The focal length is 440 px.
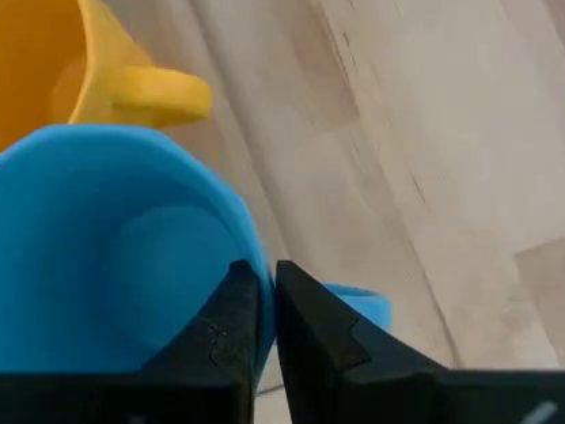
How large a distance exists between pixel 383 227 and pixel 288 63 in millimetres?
114

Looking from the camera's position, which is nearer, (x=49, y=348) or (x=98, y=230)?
(x=49, y=348)

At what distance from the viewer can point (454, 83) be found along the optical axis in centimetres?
26.3

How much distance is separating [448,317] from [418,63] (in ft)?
0.48

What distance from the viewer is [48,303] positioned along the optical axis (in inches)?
5.17

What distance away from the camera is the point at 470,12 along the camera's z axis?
262 millimetres

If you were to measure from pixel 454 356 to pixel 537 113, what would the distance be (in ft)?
0.47

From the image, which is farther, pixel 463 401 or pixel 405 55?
pixel 405 55

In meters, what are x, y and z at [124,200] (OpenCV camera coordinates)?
(-0.054, -0.004, 0.144)

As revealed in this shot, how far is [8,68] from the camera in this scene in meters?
0.18

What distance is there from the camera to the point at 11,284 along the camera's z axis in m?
0.12

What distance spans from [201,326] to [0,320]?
8.0cm

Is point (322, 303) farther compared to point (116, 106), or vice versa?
point (116, 106)

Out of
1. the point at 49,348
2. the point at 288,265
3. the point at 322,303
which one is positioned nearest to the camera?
the point at 322,303

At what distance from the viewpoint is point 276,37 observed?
0.887ft

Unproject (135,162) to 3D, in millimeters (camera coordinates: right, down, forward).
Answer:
(-42, -14, 122)

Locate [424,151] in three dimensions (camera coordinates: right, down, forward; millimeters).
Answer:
(80, -35, 264)

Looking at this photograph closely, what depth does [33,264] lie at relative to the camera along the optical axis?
0.13 metres

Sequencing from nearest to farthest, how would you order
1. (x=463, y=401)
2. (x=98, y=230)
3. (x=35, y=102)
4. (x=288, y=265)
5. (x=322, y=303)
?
(x=463, y=401)
(x=322, y=303)
(x=288, y=265)
(x=98, y=230)
(x=35, y=102)

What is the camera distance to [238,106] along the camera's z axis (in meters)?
0.27

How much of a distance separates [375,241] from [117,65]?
178 millimetres

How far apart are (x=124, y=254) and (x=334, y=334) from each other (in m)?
0.11

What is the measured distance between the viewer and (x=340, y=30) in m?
0.27
